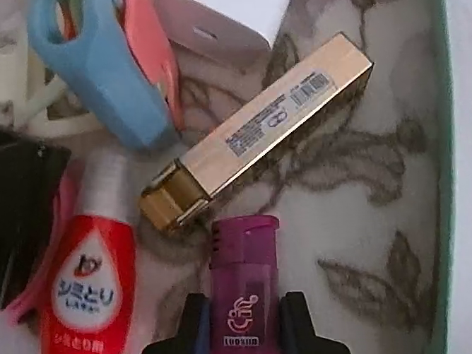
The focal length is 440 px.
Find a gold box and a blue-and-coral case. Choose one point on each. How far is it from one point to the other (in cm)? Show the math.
Gold box: at (261, 138), depth ≈ 12.2 cm
Blue-and-coral case: at (96, 48), depth ≈ 8.8 cm
Gap in the image plane ≈ 4.1 cm
Depth gap = 12.2 - 8.8 = 3.4 cm
Total distance = sqrt(gap in the image plane^2 + depth gap^2) = sqrt(4.1^2 + 3.4^2) = 5.3 cm
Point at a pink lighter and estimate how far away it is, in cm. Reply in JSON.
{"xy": [242, 345], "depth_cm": 10.7}
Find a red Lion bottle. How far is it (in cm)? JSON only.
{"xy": [89, 303], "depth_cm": 11.7}
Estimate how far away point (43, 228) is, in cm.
12.2
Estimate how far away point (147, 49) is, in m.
0.113
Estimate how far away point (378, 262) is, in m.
0.126
